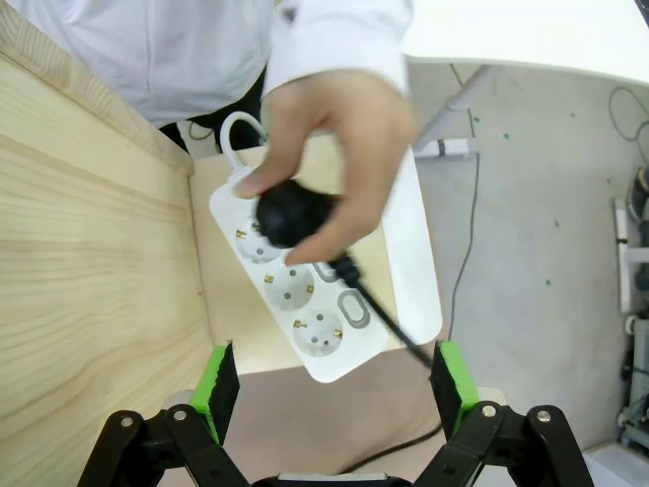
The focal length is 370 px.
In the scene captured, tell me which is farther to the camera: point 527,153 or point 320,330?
point 527,153

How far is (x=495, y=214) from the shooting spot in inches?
52.82

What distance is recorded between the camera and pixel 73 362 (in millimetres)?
118

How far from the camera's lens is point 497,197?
1.345 meters

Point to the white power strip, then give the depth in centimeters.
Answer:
[348, 339], 28.1 centimeters

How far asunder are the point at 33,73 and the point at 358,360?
0.277 m

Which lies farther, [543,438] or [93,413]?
[93,413]

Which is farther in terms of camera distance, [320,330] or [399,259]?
[399,259]

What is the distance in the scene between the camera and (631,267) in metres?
1.327

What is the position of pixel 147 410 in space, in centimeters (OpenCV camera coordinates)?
(-9.6, 8.6, 17.0)

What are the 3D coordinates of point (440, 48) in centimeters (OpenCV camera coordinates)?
(14.5, -25.5, 40.1)

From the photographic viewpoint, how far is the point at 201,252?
1.053 feet

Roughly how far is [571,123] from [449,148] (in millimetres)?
707

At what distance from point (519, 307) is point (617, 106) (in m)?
1.248

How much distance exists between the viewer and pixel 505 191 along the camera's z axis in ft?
4.417

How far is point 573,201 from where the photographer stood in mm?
1355

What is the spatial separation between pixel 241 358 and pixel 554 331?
1.478 metres

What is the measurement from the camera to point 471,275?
4.367ft
